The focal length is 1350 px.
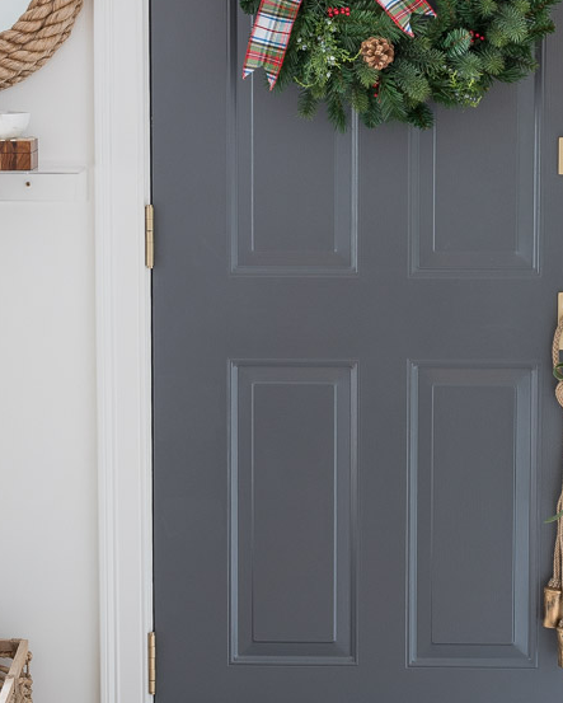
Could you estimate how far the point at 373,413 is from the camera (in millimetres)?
2443

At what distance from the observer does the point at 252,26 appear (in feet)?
7.63

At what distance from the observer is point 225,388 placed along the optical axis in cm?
245

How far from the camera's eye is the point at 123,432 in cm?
245

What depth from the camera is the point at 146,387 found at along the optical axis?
2443 mm

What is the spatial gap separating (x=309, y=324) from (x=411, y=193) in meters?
0.30

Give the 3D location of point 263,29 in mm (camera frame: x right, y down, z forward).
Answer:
(-30, -539, 2230)

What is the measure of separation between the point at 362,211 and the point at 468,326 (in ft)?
0.91

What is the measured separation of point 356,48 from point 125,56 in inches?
16.4

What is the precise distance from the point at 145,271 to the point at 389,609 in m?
0.76

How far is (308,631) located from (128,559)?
1.15ft

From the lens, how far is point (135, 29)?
2.33m

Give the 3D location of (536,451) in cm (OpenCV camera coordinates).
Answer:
(46, 18, 244)

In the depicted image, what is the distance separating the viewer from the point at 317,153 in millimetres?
2375

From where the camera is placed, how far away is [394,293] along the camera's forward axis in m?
2.40

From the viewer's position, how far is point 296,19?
2242 millimetres

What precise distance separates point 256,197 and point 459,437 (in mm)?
565

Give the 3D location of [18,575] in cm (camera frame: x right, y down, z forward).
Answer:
(-48, 41, 252)
